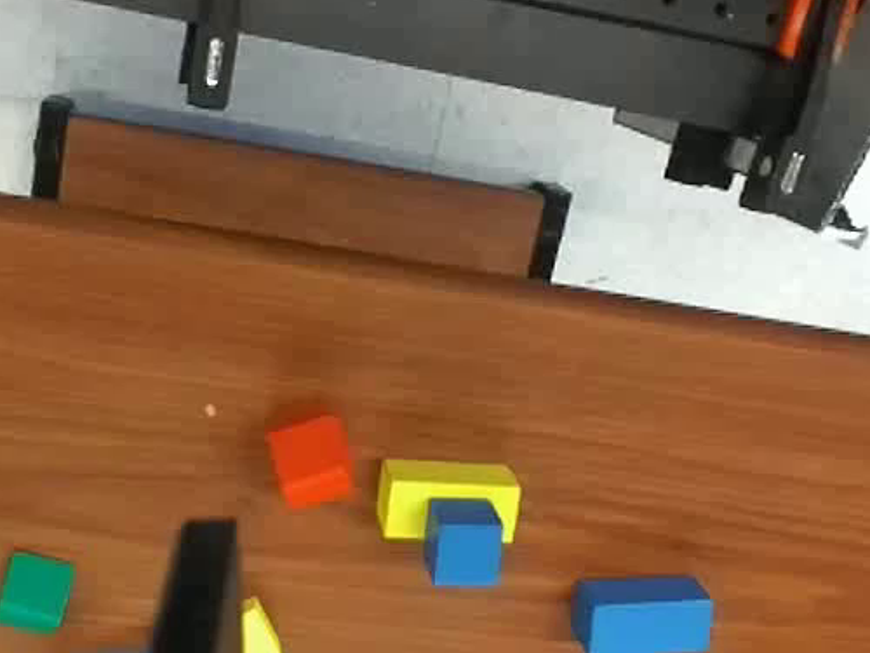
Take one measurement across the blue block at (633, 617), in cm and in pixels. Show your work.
Physical size ≈ 6.7 cm
Edges: (573, 620), (712, 614)
Size in pixels = √((712 - 573)² + (620 - 614)²) = 139 px
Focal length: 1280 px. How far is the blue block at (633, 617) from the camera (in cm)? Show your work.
Distance from the camera = focal length · physical size / size in pixels = 1280 · 6.7 / 139 = 61.7 cm
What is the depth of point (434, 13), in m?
0.546
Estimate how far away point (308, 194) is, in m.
1.107
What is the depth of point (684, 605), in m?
0.618
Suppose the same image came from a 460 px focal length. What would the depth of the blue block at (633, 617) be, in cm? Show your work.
Distance from the camera = focal length · physical size / size in pixels = 460 · 6.7 / 139 = 22.2 cm
